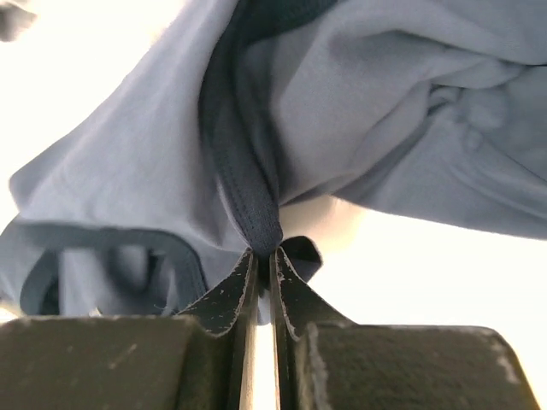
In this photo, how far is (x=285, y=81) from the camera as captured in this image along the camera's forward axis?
0.15m

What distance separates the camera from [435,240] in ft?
0.57

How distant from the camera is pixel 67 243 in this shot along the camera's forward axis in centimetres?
18.4

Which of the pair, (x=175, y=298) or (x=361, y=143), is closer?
(x=361, y=143)

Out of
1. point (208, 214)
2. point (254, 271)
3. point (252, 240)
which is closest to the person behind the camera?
point (254, 271)

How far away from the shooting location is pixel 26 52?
247mm

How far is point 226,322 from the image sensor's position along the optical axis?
71mm

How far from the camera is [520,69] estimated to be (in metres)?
0.14

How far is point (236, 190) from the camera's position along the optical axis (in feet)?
0.46

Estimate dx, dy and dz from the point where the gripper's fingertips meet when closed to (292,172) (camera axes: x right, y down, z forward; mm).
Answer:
(13, -37, 9)

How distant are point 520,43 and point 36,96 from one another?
0.991 ft

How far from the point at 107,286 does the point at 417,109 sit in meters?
0.18

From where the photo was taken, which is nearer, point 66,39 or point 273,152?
point 273,152

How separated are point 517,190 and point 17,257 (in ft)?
0.89

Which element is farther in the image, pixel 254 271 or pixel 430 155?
pixel 430 155

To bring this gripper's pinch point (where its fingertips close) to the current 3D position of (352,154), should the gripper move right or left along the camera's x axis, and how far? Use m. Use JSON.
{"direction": "right", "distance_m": 0.040}

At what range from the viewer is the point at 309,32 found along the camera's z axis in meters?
0.14

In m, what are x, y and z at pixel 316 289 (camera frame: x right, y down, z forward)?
(0.026, 0.049, 0.200)

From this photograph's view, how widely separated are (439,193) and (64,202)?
189mm

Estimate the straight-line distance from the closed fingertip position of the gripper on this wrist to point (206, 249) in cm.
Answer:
3.7

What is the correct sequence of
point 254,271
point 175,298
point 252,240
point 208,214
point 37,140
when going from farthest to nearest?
point 37,140, point 175,298, point 208,214, point 252,240, point 254,271

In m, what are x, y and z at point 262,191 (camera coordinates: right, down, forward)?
(-0.004, -0.007, 0.142)

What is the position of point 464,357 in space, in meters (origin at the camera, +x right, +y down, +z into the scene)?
(0.019, 0.015, 0.032)

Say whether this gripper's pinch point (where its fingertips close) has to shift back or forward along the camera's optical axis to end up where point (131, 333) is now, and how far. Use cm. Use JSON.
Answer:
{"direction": "back", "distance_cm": 11.6}

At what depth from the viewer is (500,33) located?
0.13 meters

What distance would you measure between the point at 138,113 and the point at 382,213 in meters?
0.13

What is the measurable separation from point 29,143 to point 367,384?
0.31 metres
